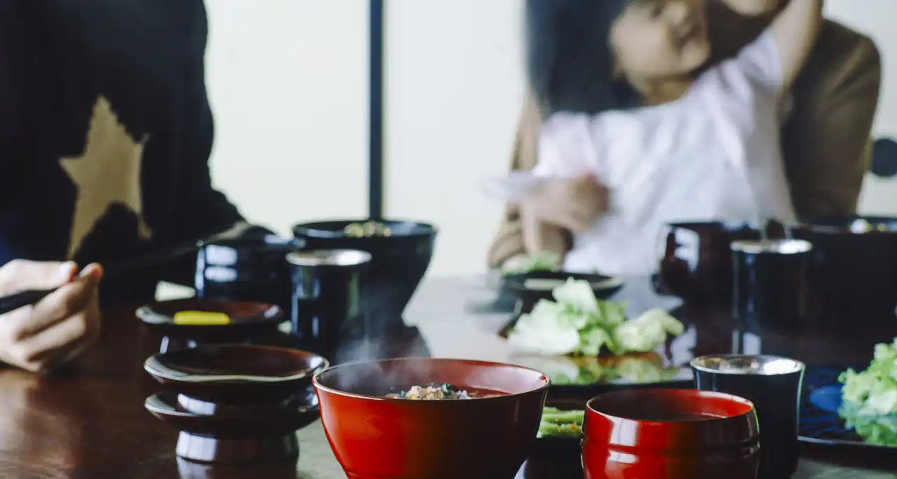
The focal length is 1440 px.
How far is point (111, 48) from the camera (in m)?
1.37
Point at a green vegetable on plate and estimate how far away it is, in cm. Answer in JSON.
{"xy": [589, 325], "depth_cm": 101.8}
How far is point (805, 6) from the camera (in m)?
1.65
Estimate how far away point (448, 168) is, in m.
1.86
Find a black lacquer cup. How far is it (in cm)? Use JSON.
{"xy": [246, 270], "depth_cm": 106.6}
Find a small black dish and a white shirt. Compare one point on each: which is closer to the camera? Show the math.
Small black dish: at (235, 373), depth ≈ 84.4 cm
White shirt: at (676, 161), depth ≈ 173.2 cm
Compare the depths: 84.4 < 173.2
Closer: small black dish
